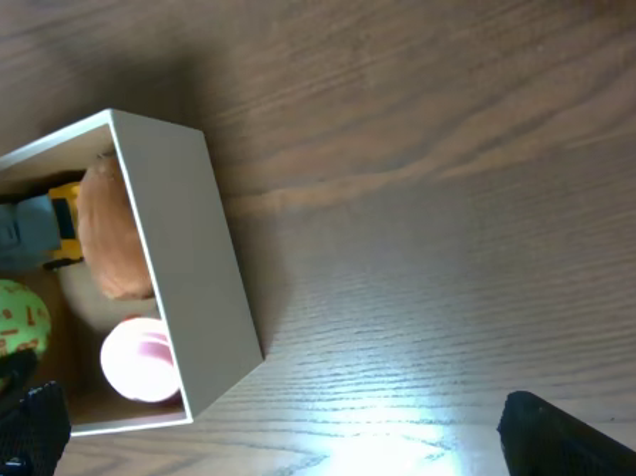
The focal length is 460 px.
How long is a straight line from the fingertips to the brown plush toy at (108, 233)? No need to be exact.
Answer:
About 231 mm
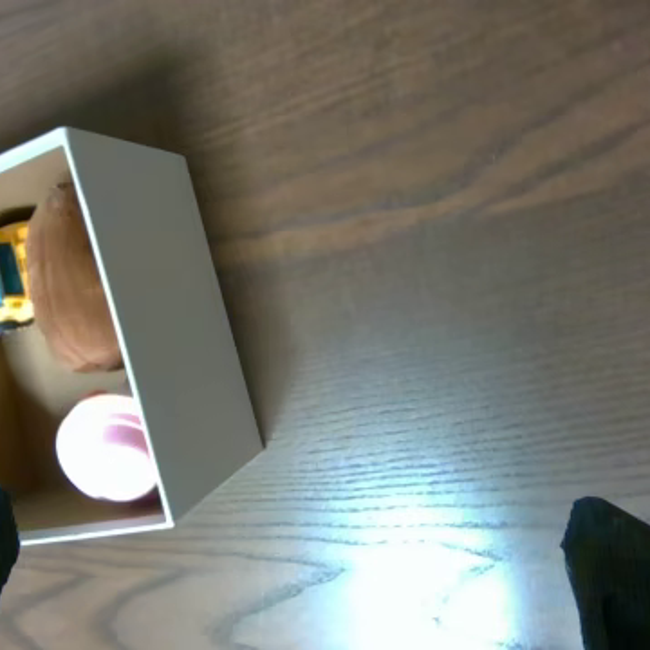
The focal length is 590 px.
How long is a straight line from the fingertips to the brown plush toy at (71, 313)? No need to be exact.
Answer:
About 227 mm
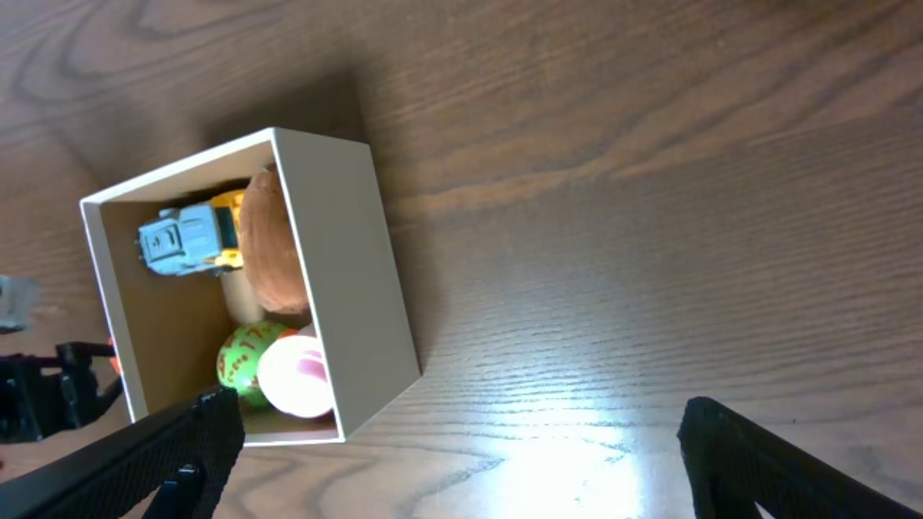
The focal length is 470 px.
How long is a straight line from the fingertips to the brown plush toy at (267, 238)? No need to be exact.
Answer:
About 237 mm
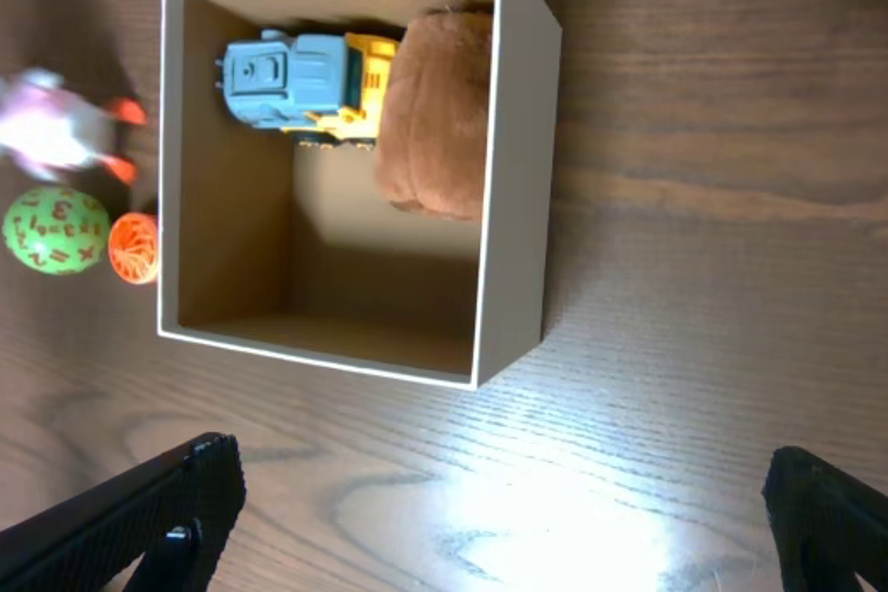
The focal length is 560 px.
How long is a straight line from the fingertips to the brown plush toy at (432, 133)? No need to be exact.
Answer:
About 193 mm
